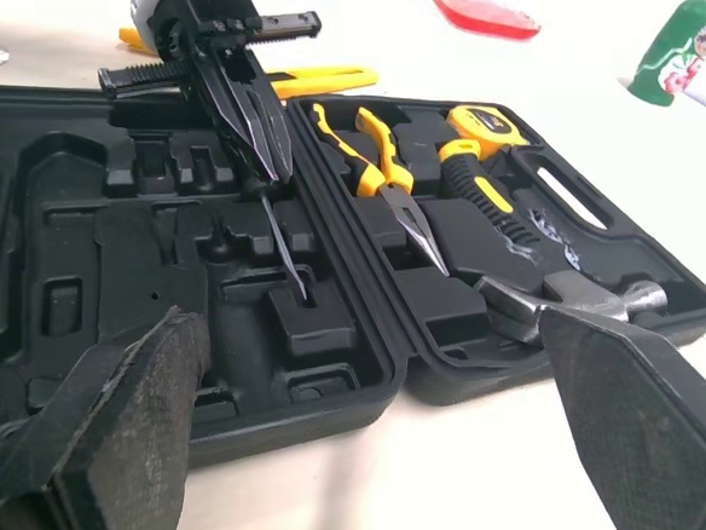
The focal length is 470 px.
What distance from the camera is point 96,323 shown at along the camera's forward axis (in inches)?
7.12

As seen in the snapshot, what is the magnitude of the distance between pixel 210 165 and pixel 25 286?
0.358 ft

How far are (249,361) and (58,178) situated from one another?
147 millimetres

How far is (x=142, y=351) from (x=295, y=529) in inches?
4.15

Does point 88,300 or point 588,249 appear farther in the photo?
point 588,249

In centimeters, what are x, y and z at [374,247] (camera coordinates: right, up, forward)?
(0.9, 0.8, 22.0)

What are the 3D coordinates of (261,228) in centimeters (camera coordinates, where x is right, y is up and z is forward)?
(-4.4, 1.8, 22.6)

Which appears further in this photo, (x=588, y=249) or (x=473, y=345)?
(x=588, y=249)

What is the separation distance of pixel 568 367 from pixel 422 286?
126 millimetres

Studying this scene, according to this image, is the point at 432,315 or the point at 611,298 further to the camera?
the point at 611,298

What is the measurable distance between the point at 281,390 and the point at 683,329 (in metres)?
0.20

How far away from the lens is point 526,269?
0.24 meters

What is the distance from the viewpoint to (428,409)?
0.635ft

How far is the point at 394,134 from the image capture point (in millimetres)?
314

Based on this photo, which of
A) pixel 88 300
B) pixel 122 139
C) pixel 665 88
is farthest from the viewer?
pixel 665 88

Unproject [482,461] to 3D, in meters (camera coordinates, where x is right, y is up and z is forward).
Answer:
(0.049, -0.074, 0.180)

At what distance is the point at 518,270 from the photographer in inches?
9.40

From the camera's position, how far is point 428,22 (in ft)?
2.03

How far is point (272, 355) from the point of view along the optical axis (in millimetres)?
187

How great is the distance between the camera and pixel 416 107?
0.35m

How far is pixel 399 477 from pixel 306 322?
67 mm

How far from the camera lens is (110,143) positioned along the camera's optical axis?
25.1 cm

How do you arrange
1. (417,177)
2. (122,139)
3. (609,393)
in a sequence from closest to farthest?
1. (609,393)
2. (122,139)
3. (417,177)
